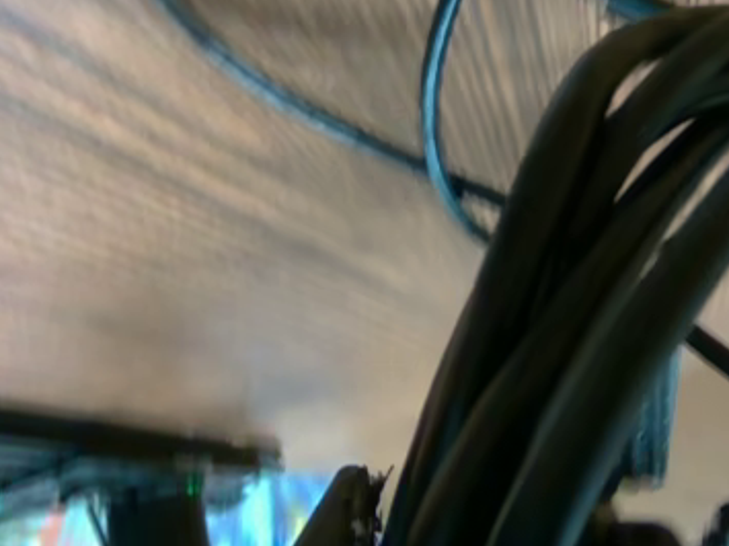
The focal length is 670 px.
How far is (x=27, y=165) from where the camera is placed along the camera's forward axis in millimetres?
190

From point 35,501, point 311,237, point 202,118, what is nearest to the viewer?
point 202,118

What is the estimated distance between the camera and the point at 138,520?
42.6cm

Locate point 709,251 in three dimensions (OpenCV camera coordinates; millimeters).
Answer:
(37, -2, 68)

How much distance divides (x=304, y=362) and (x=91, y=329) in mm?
141

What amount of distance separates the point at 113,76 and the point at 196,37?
23 millimetres

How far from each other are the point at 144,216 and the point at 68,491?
256 mm

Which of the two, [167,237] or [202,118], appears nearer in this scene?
[202,118]

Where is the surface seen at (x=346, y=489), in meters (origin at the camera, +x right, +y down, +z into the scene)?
(-0.002, 0.027, 0.084)

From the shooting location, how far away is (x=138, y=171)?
204 mm

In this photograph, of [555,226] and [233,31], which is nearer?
[555,226]

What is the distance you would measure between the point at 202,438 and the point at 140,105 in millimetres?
358

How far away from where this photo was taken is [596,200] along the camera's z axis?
3.02 inches

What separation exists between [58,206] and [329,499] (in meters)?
0.164

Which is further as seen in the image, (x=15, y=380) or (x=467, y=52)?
(x=15, y=380)

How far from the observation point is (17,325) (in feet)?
0.890

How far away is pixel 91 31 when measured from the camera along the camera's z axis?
0.508 feet

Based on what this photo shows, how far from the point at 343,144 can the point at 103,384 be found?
209 millimetres

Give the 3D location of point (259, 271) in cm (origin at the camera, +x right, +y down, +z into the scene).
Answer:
(-4.3, -0.1, 28.3)

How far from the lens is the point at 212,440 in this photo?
504mm

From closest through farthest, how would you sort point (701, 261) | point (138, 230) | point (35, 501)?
point (701, 261) < point (138, 230) < point (35, 501)

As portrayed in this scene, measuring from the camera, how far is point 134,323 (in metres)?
0.296

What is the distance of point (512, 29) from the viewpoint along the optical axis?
18.7cm
